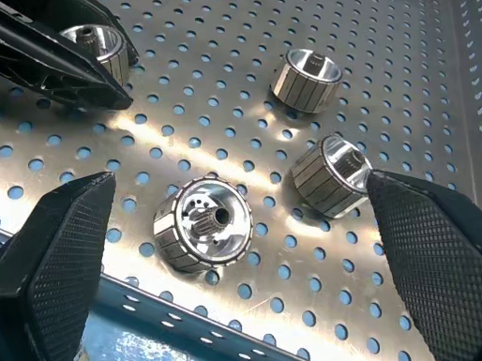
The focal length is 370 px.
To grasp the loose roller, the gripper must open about 0.04 m.
